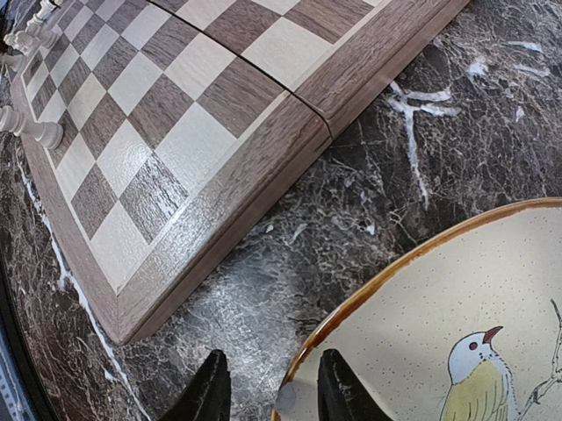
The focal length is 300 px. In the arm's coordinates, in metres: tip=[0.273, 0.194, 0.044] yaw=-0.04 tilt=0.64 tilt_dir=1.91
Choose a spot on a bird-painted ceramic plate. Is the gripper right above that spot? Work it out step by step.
Bird-painted ceramic plate: at (450, 337)
Going straight down, the gripper lands at: (295, 337)
Error right in the image ≈ 0.066 m
Error up in the image ≈ 0.003 m
Image right, in the arm's axes = (cos(yaw), sin(yaw)) = (cos(-0.04), sin(-0.04)) = (0.999, -0.040)
Image up, in the arm's axes = (-sin(yaw), cos(yaw)) = (0.040, 0.999)
Move = error right * image right + error up * image up = 0.066 * (0.999, -0.040) + 0.003 * (0.040, 0.999) = (0.066, 0.000) m
New position = tip + move = (0.273, 0.194) + (0.066, 0.000) = (0.339, 0.194) m
Length of the move = sqrt(0.066^2 + 0.000^2) = 0.066 m
Lined up (within 0.02 m)? 0.066 >= 0.02, so no
